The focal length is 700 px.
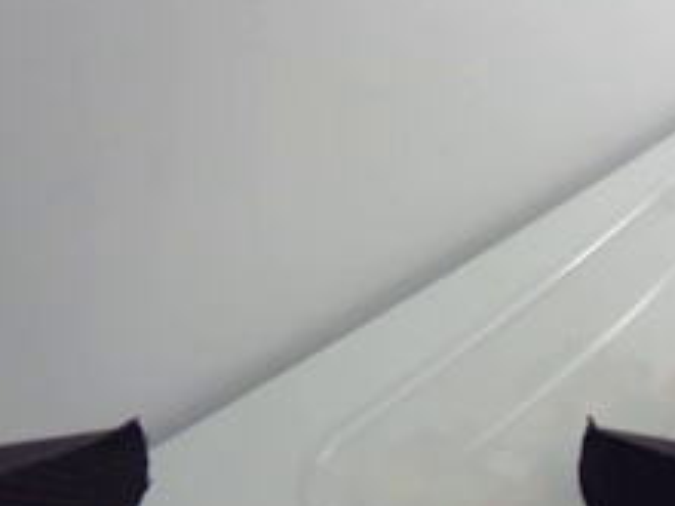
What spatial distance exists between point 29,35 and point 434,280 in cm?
39.1

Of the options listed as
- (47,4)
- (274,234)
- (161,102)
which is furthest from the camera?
(274,234)

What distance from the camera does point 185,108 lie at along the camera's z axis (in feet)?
1.493

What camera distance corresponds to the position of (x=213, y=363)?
53.5 cm

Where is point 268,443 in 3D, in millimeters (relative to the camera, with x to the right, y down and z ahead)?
(-50, 137, 488)

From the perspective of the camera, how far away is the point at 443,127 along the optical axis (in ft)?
1.840

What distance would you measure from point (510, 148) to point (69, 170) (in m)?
0.375

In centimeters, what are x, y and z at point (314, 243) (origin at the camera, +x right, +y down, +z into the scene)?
(-1.8, -0.7, 54.3)

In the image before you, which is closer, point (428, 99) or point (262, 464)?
point (262, 464)

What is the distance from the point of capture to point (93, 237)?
0.455 metres

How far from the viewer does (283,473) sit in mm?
459

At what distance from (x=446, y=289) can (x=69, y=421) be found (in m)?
0.325

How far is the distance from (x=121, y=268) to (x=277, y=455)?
0.172 metres

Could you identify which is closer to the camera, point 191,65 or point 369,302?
point 191,65

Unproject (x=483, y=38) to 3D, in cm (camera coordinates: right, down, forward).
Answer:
(11.9, -17.8, 54.7)

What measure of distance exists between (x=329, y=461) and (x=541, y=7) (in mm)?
480

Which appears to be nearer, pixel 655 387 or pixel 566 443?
pixel 566 443

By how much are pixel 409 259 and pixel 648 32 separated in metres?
0.350

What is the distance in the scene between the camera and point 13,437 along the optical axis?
0.472 metres

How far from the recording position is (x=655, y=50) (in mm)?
653

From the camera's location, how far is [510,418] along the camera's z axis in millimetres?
264

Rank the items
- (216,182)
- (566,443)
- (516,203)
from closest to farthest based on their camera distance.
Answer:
(566,443)
(216,182)
(516,203)

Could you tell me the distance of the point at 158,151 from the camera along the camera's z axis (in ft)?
1.496
